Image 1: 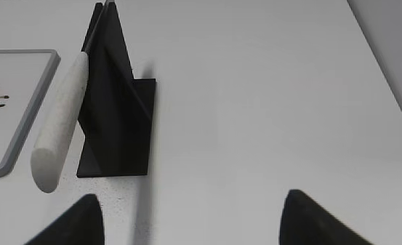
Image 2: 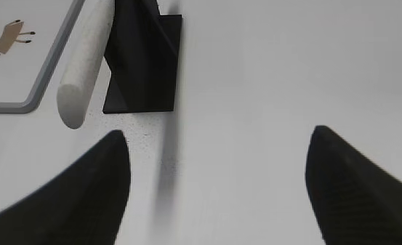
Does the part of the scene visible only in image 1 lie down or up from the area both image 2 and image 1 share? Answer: up
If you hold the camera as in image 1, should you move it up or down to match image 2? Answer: down
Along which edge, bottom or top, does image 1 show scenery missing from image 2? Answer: top
